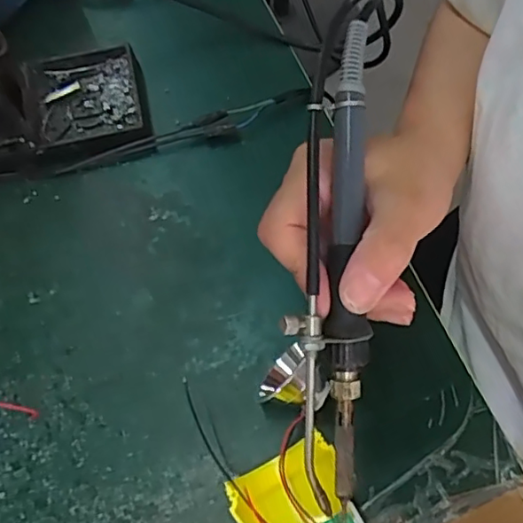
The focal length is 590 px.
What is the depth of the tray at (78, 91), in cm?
39.0
